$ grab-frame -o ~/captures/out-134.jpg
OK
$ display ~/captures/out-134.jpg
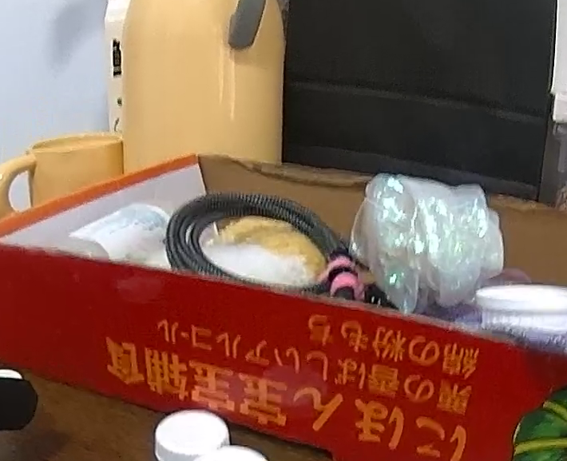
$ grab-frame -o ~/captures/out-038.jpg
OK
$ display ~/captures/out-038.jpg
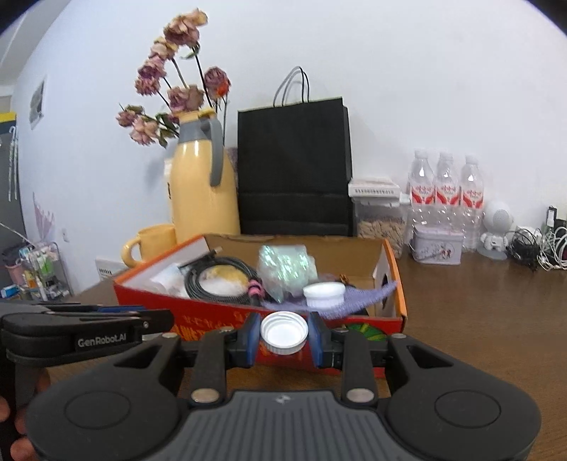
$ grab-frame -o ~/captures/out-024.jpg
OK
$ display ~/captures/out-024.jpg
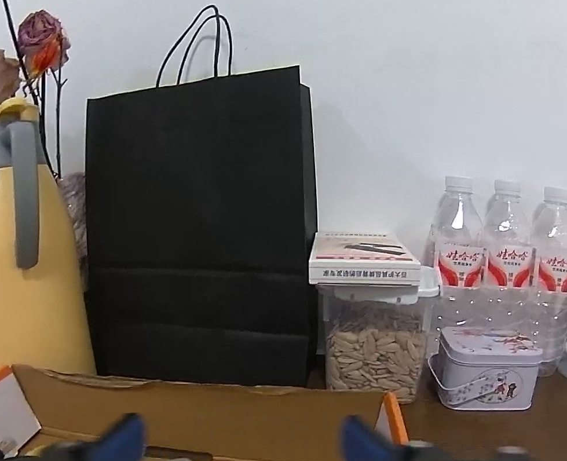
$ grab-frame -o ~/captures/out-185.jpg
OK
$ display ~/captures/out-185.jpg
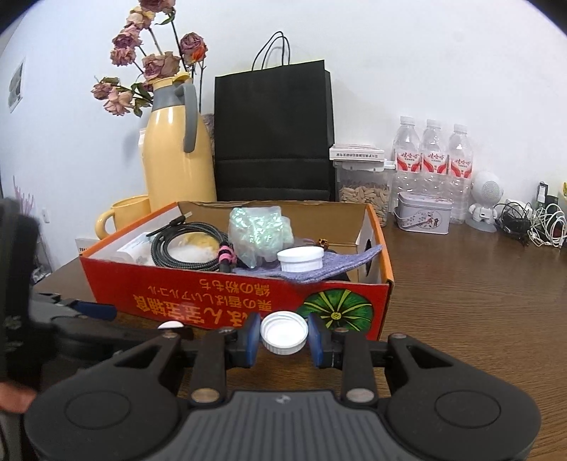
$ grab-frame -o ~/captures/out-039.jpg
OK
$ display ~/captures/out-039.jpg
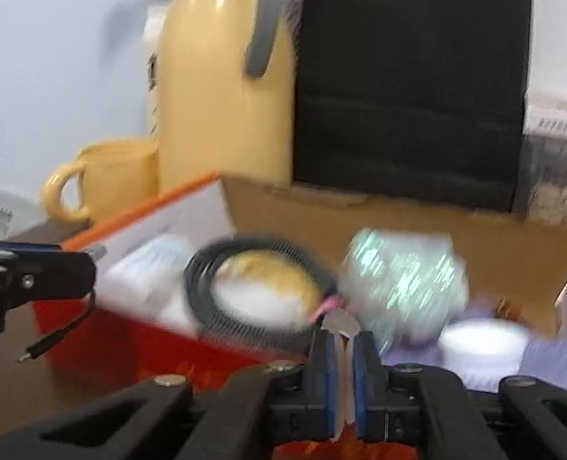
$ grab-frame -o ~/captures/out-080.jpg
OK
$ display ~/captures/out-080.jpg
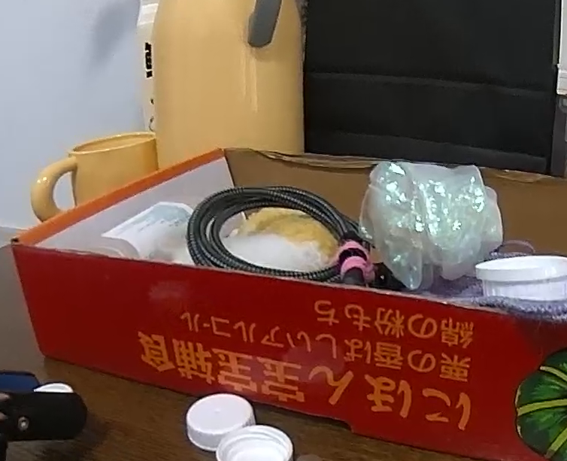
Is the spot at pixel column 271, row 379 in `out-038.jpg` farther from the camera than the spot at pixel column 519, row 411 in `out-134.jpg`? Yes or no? Yes.
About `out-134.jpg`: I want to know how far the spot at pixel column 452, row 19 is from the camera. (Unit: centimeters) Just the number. 49.5
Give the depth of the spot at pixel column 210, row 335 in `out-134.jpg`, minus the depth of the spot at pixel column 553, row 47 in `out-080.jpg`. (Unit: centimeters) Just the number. -22.0
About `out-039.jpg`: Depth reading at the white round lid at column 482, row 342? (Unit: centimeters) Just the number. 22.2
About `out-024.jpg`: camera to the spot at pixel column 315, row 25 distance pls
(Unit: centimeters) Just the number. 49.2
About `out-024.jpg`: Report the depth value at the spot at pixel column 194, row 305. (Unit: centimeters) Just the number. 43.9
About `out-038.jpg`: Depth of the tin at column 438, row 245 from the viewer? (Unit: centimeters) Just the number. 45.2
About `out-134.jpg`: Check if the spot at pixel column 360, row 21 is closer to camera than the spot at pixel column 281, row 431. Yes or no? No.
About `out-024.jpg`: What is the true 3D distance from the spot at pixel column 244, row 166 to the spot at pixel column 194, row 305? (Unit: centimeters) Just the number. 15.2
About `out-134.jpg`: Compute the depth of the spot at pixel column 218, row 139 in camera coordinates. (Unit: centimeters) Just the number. 47.1
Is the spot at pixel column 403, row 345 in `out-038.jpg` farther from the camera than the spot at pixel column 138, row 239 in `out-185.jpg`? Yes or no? No.
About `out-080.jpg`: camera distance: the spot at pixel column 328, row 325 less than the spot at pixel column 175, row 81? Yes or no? Yes.
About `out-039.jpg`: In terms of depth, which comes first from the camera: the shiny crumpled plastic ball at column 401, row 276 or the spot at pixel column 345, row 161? shiny crumpled plastic ball at column 401, row 276
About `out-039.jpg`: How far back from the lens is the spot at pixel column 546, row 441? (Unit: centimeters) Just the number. 6.4
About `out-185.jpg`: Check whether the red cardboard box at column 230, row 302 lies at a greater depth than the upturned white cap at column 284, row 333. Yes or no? Yes.
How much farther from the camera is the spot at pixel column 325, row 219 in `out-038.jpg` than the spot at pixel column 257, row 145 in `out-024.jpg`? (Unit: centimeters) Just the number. 13.5
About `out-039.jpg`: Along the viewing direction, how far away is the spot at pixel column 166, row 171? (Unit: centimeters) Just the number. 50.3
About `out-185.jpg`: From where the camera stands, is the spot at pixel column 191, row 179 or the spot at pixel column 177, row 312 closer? spot at pixel column 177, row 312
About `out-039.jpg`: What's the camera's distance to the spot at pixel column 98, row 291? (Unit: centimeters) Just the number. 27.8
